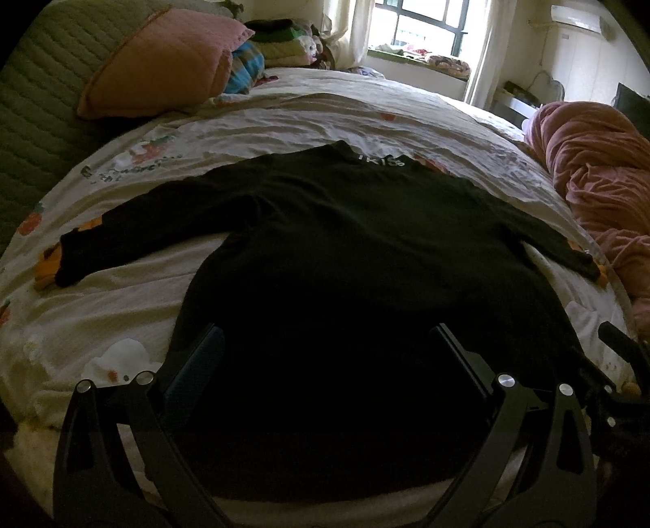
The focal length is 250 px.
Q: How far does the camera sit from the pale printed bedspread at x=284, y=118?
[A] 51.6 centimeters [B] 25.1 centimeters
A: [A]
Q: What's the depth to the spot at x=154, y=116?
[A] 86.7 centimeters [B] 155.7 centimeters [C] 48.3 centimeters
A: [C]
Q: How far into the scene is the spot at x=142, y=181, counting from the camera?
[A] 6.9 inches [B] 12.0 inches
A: [B]
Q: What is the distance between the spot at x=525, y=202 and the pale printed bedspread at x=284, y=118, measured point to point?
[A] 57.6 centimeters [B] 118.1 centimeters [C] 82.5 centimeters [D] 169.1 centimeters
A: [A]
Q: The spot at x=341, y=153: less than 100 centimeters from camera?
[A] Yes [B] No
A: [A]
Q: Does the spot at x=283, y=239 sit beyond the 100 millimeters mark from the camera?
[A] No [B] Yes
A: [B]
